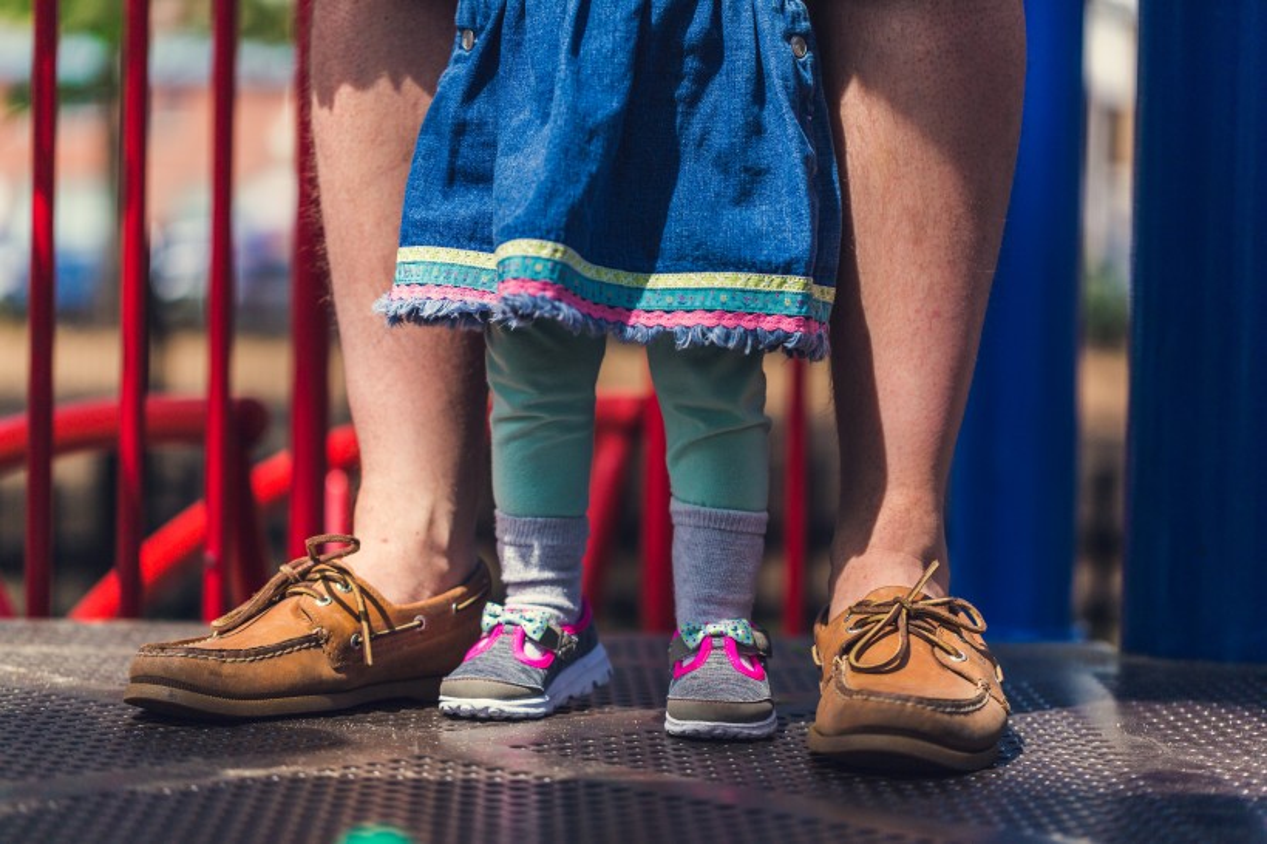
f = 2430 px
Question: Estimate the distance that separates the gray sock at 716,561 and the brown leather boat shoe at 312,646. A rough figure will do.
Answer: approximately 0.3 m

Question: Now find how far the gray sneaker at 526,665 is from the spot at pixel 558,71. A rough figure will do.
Answer: approximately 0.4 m

Question: how far away is the blue ruffle trim at 597,328 from the spot at pixel 1137,572
A rough figure will do.
Answer: approximately 0.7 m

Question: Camera distance of the blue ruffle trim at 597,328? A rough figure will do.
Answer: approximately 1.6 m

Question: What's the z-distance of the brown leather boat shoe at 312,646 from the camera? A rough figure will do.
Answer: approximately 1.7 m

Question: Which is further off, the gray sneaker at 526,665 or the spot at pixel 1137,572?
Answer: the spot at pixel 1137,572

